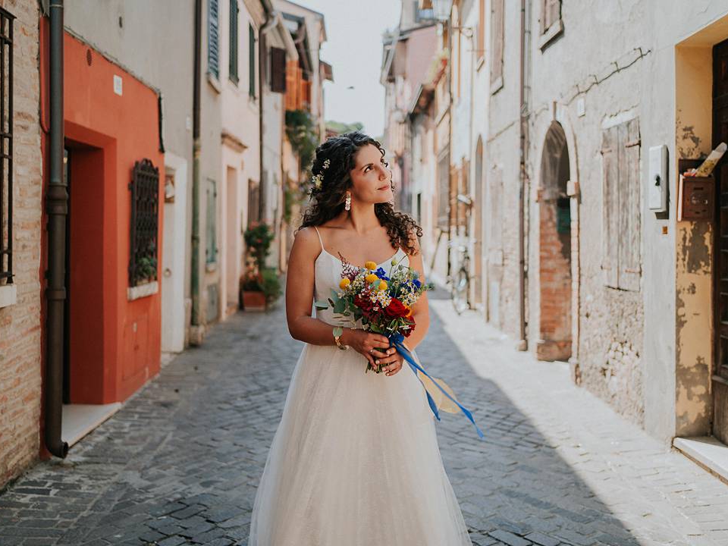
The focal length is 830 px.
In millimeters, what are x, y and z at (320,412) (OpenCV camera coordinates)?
(-166, 533, 3174)

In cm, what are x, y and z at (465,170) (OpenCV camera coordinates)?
(210, -213, 1726)

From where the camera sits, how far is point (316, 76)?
3594 centimetres

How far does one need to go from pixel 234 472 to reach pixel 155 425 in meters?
1.58

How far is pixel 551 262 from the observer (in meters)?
10.2

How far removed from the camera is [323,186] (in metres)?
3.31

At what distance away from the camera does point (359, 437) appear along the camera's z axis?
3150 mm

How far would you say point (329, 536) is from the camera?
3065 mm

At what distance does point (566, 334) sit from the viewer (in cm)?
1023

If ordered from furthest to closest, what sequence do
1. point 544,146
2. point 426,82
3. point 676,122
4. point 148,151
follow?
point 426,82 → point 544,146 → point 148,151 → point 676,122

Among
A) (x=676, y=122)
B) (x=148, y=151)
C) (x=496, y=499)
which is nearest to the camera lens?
(x=496, y=499)

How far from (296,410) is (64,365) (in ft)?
15.0

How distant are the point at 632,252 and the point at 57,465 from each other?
4.69 metres

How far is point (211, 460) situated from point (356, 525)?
2.86 metres

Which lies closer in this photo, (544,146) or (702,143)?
(702,143)

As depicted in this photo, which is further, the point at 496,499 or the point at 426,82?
the point at 426,82

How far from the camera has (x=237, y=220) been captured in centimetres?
1584

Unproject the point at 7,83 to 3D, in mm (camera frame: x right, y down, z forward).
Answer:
(-2093, -1110, 4893)

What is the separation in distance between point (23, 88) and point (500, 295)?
8818 millimetres

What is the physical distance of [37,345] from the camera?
5.53m

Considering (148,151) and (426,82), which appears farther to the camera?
(426,82)

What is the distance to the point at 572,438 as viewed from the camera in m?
6.43

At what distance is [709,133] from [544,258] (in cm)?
450
